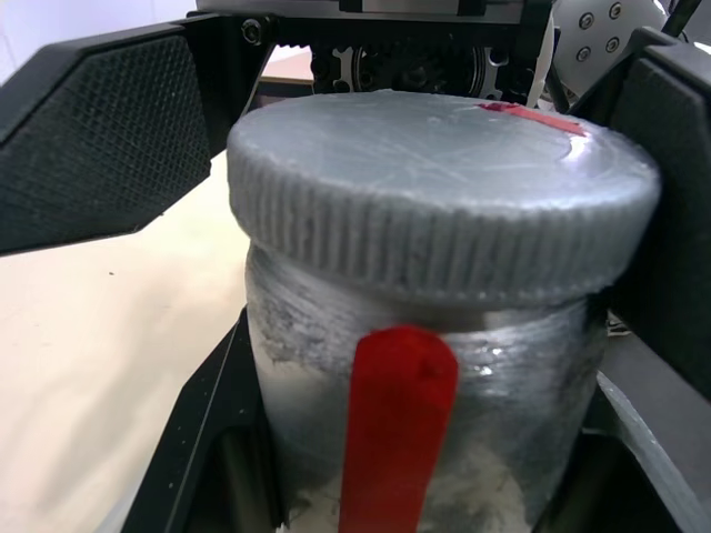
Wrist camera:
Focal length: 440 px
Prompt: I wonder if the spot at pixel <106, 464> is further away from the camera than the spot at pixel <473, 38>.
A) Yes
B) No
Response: A

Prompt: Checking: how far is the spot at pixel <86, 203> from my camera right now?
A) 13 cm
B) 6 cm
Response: B

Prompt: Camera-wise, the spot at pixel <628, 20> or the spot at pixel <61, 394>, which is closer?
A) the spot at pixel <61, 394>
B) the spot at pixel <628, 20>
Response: B

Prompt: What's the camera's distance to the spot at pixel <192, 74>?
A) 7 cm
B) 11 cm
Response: A

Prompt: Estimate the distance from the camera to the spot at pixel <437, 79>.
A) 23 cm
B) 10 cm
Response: B

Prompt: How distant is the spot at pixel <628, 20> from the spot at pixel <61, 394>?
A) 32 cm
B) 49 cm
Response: A

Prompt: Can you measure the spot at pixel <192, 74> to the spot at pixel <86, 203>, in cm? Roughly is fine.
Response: 3 cm

